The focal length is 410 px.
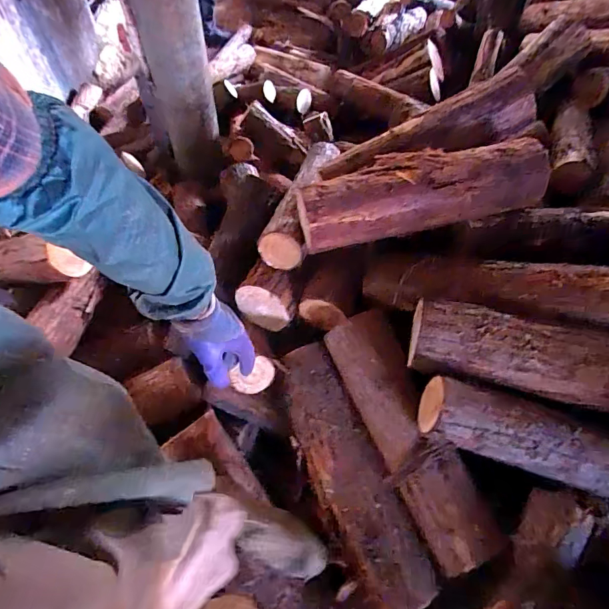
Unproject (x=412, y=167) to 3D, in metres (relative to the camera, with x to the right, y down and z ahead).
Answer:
(0.212, -0.270, 0.811)

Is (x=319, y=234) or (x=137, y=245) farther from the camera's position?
(x=319, y=234)

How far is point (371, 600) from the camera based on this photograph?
2.334 ft

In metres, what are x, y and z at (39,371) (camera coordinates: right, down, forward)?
(-0.300, 0.075, 0.467)

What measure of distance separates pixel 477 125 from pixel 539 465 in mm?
709

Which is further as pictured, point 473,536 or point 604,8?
point 604,8

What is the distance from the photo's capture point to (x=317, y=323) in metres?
0.948

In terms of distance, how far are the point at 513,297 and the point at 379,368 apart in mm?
291

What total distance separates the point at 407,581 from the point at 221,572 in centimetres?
31.6

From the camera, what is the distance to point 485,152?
0.824 metres

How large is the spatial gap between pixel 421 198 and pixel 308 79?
1.268m

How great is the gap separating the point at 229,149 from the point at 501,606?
135.0cm

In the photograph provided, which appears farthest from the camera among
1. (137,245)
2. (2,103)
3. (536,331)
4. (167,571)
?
(536,331)

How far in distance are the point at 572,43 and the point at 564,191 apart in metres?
0.539

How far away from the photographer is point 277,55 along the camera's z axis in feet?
6.231

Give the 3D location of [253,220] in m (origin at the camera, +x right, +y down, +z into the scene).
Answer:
(-0.142, -0.235, 1.154)

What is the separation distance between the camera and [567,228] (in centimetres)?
92.2

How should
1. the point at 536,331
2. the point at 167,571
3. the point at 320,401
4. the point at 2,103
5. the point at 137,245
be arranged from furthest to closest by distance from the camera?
1. the point at 320,401
2. the point at 536,331
3. the point at 167,571
4. the point at 137,245
5. the point at 2,103

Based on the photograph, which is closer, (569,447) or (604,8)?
(569,447)

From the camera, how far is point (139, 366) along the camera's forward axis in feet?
3.438

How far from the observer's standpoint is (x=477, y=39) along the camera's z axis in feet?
5.392

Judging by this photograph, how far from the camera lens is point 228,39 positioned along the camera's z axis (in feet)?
7.539

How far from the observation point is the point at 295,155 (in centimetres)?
142.4
